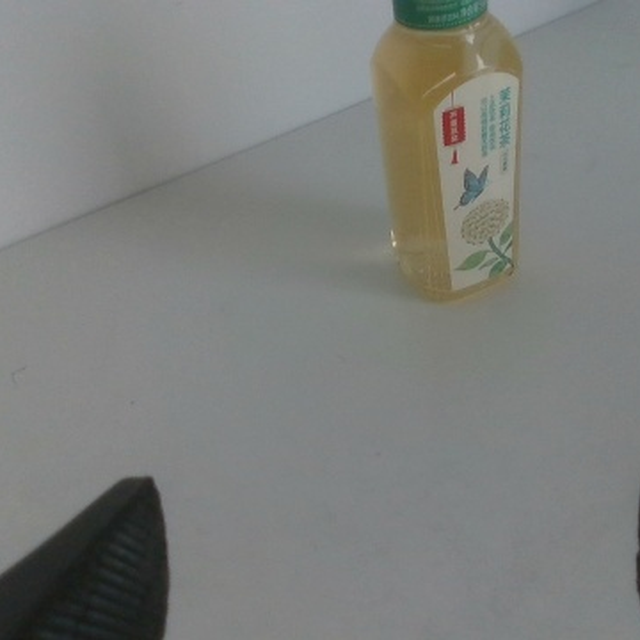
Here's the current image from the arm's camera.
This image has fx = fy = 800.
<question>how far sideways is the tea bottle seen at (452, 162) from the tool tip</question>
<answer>1.1 inches right</answer>
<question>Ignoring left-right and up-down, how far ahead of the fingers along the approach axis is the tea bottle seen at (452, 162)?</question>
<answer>about 10.1 inches</answer>
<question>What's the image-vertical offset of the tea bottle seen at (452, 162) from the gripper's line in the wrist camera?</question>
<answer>0.4 inches up</answer>
